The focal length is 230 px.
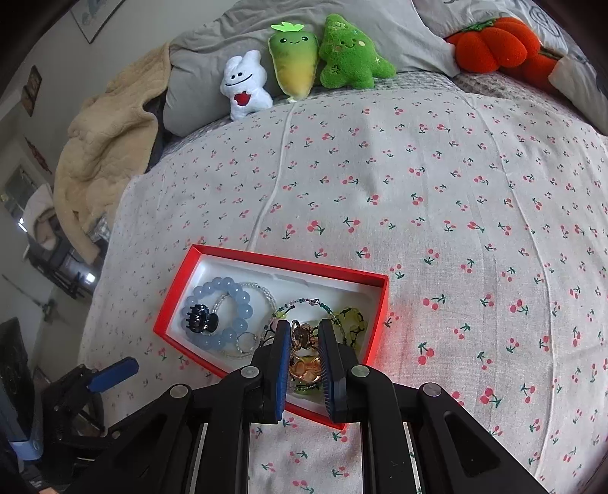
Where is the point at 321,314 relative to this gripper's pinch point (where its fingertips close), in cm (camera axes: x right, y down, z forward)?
(1.0, -0.5, 2.5)

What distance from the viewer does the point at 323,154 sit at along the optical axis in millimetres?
277

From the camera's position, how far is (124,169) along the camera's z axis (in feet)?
1.944

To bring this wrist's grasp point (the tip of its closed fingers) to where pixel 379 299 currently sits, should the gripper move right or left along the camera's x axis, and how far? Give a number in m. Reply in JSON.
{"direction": "right", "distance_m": 0.045}

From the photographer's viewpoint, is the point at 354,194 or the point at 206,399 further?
the point at 354,194

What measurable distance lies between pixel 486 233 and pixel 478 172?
89 mm

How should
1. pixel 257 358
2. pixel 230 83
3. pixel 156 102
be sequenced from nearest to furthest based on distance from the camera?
pixel 257 358 → pixel 230 83 → pixel 156 102

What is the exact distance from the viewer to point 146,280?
304 mm

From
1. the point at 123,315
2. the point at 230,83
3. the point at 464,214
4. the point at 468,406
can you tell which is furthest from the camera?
the point at 230,83

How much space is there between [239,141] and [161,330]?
0.315m

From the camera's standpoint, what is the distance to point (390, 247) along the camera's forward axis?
18.9 cm

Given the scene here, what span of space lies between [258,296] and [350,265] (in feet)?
0.263

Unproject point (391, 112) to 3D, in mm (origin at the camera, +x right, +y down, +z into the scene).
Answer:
(116, -209, 252)

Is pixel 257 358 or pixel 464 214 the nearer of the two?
pixel 257 358

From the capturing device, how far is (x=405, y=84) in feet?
1.115

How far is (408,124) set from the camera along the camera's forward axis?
24.0 centimetres

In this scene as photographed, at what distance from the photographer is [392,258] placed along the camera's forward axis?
18.6 centimetres

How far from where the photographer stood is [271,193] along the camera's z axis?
0.945 feet

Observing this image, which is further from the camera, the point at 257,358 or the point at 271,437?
the point at 271,437

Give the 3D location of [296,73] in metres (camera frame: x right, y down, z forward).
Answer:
(-0.020, -0.413, 0.374)

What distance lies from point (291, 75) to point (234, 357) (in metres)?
0.523

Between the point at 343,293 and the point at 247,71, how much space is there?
549 mm

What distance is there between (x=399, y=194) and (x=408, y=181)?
21mm

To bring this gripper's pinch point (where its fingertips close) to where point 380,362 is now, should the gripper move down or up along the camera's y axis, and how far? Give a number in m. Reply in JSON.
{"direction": "down", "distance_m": 0.034}

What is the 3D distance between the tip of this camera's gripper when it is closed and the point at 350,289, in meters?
0.041

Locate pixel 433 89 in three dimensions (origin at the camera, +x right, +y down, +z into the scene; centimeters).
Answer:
(21.1, -29.3, 25.9)

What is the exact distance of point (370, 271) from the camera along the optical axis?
7.43 inches
